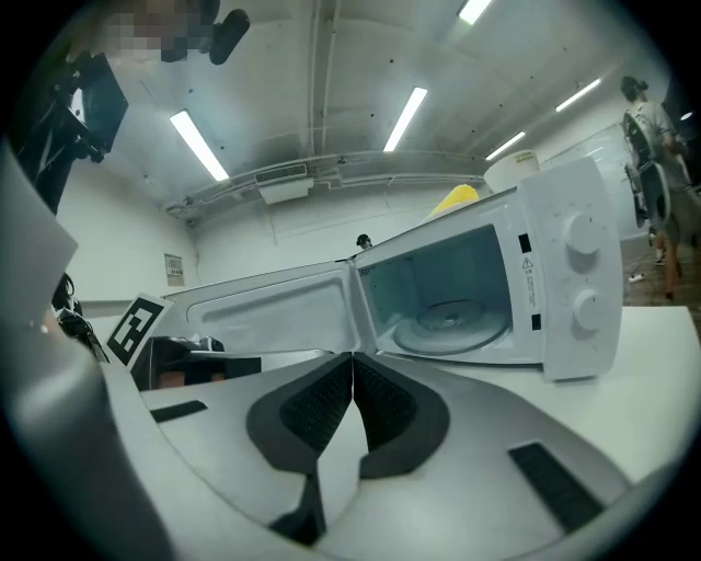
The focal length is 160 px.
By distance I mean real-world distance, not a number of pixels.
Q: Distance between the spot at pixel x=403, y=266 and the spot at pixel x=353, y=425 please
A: 0.433m.
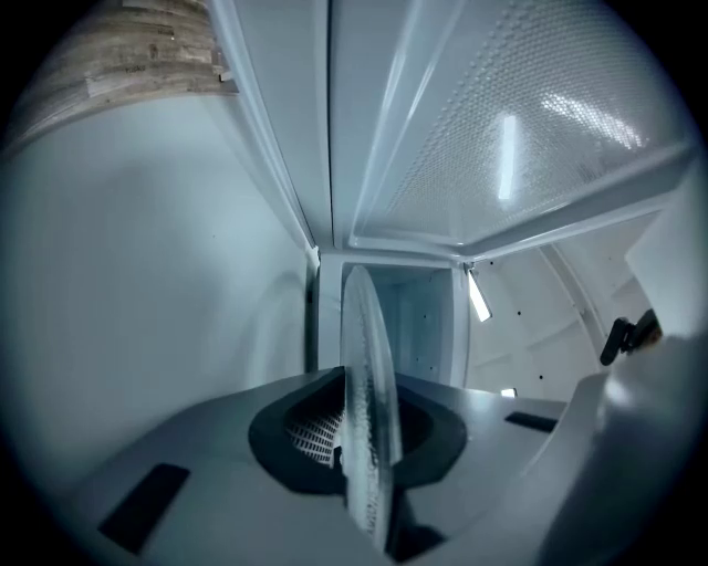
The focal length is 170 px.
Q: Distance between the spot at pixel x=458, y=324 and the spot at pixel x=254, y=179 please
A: 0.283m.
